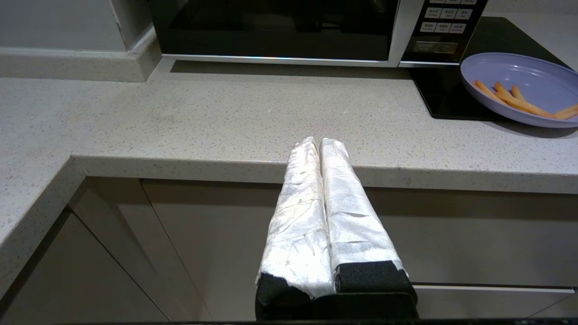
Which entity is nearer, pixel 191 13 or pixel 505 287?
pixel 191 13

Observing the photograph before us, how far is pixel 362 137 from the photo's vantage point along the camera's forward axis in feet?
1.248

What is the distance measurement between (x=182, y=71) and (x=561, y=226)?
60.2 centimetres

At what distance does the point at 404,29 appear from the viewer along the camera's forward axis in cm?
42.2

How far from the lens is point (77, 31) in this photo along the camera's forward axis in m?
0.422

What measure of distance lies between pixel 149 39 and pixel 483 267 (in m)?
0.669

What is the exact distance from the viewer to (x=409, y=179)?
0.353 meters

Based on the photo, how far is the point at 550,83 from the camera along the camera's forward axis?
0.463 metres

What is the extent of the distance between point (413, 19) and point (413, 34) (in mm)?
25

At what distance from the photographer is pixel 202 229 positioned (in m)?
0.451

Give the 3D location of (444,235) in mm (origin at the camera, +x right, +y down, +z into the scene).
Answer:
(230, 103, 433)

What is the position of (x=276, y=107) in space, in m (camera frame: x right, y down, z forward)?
(-0.018, -0.083, 0.418)

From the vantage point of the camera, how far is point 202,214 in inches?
16.69

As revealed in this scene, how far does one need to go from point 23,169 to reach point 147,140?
0.446 feet

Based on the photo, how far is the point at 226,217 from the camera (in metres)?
0.426

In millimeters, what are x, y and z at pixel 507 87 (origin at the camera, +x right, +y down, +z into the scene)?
(344, -124, 459)

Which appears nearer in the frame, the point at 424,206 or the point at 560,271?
the point at 424,206

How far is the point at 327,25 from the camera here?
426 millimetres

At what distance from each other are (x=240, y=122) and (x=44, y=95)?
299 mm

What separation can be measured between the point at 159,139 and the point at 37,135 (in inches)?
6.16

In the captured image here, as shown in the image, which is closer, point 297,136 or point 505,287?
point 297,136
